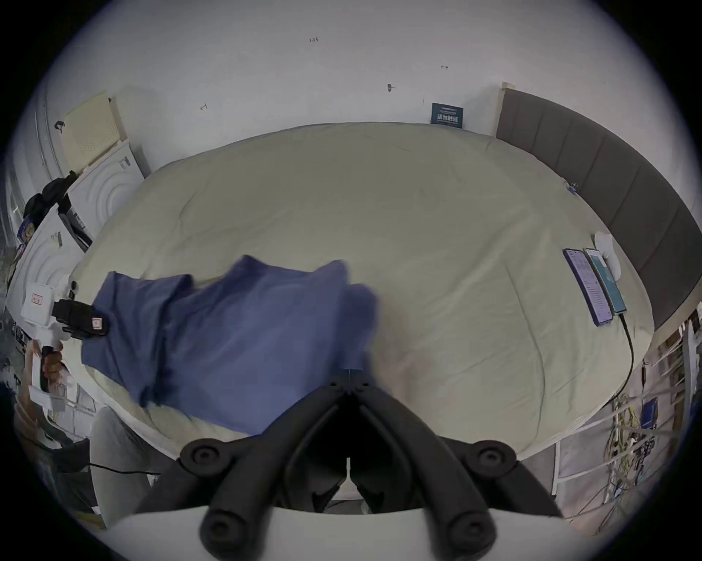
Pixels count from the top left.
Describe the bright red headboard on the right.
The headboard on the right is grey, not bright red.
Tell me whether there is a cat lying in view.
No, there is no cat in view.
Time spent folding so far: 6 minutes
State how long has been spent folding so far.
So far, 6 minutes have been spent folding.
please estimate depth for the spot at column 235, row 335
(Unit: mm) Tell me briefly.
Maybe 180 mm.
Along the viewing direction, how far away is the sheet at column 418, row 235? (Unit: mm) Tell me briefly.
277 mm or so.
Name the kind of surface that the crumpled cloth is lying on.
The cloth is lying on a bed covered with a pale, greenish-beige sheet.
